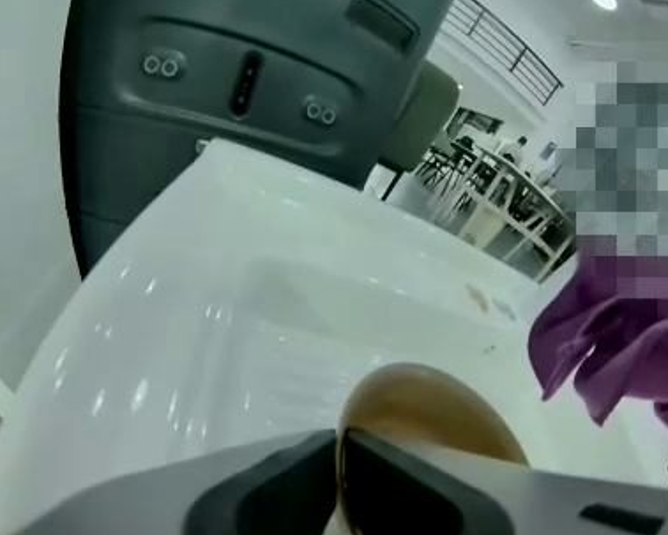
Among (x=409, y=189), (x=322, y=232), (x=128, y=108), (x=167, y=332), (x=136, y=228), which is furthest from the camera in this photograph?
(x=409, y=189)

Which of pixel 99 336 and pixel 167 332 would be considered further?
pixel 167 332

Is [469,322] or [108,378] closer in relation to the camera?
[108,378]

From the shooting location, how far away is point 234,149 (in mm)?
226

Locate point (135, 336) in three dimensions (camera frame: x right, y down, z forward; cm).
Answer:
(-7.8, 2.5, 8.8)

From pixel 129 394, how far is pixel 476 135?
18.987 feet

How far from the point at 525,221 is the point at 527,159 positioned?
3575 millimetres

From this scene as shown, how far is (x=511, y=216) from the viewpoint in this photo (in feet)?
6.143

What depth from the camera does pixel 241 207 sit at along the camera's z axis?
7.24 inches

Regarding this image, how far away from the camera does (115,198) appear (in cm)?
35.1

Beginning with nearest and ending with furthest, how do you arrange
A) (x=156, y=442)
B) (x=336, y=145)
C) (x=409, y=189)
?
(x=156, y=442) → (x=336, y=145) → (x=409, y=189)

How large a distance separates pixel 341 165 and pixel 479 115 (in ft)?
18.445

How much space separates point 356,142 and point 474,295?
313mm

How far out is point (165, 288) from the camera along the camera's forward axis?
111 millimetres

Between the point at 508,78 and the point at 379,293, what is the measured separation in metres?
5.929

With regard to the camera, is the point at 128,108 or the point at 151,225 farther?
the point at 128,108

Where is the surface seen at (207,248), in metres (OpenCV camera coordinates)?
(-0.071, -0.012, 0.143)

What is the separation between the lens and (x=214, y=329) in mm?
117

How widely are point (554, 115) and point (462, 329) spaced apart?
6.213 m

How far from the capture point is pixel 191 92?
0.302m

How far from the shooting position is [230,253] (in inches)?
6.02

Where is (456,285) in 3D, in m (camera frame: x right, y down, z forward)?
(0.132, 0.017, 0.271)

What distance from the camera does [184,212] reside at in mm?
149
